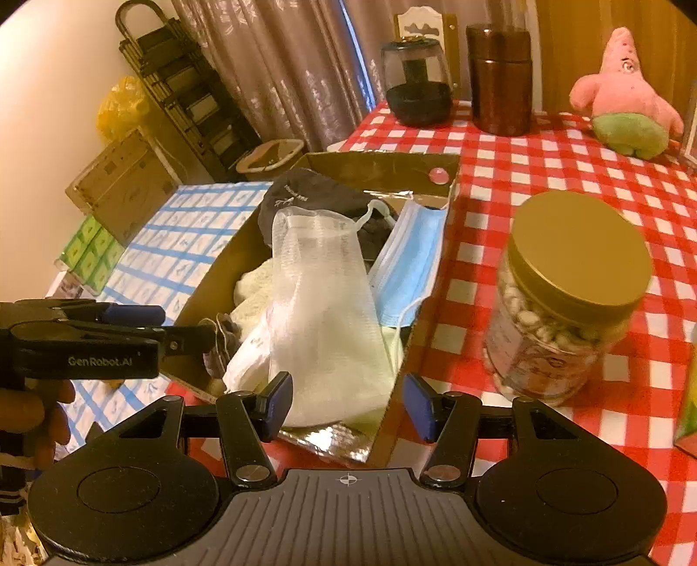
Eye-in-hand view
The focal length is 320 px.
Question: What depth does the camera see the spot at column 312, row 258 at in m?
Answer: about 0.224 m

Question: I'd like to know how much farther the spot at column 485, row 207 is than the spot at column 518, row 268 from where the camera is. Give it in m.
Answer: about 0.208 m

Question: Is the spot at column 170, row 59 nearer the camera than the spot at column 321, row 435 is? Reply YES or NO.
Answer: NO

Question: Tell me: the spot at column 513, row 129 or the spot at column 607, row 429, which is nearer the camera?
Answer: the spot at column 607, row 429

